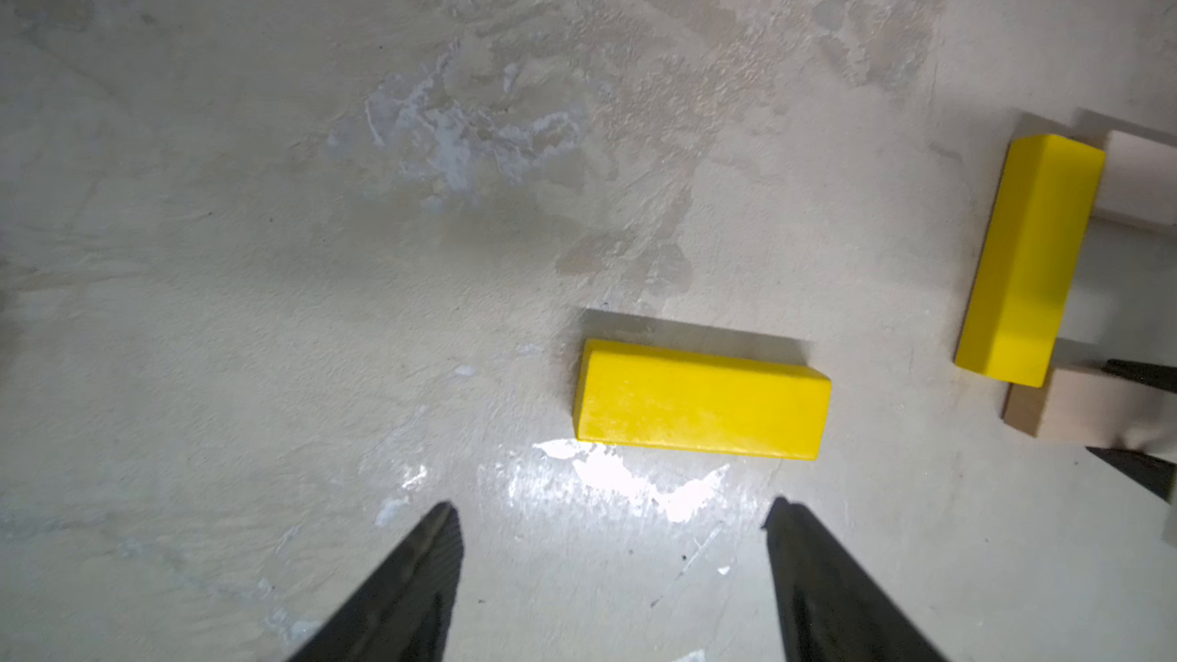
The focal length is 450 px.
**Determine the physical width of the loose yellow block.
A. 3.2 centimetres B. 6.0 centimetres**
A

**The loose yellow block length?
A. 15.3 centimetres B. 9.2 centimetres**
B

